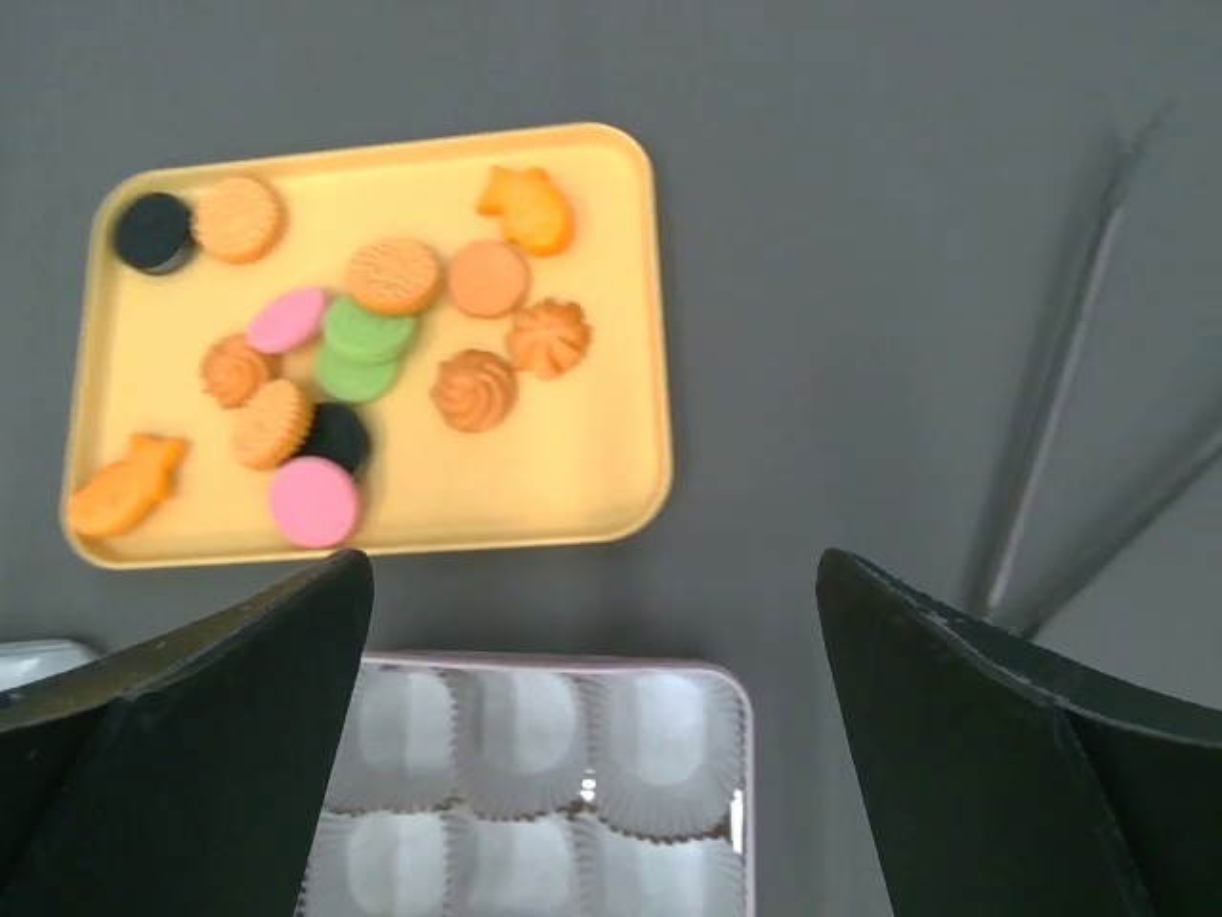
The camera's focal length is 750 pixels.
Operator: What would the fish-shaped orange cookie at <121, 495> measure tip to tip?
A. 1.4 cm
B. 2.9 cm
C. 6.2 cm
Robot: C. 6.2 cm
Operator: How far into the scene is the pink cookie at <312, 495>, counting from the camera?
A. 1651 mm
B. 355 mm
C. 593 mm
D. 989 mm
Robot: B. 355 mm
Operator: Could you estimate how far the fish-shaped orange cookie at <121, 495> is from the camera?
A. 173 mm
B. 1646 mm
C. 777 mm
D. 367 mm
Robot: D. 367 mm
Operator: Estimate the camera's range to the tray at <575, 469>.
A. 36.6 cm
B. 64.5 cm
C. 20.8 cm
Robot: A. 36.6 cm
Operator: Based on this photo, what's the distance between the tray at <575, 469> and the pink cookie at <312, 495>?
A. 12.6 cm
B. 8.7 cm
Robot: A. 12.6 cm
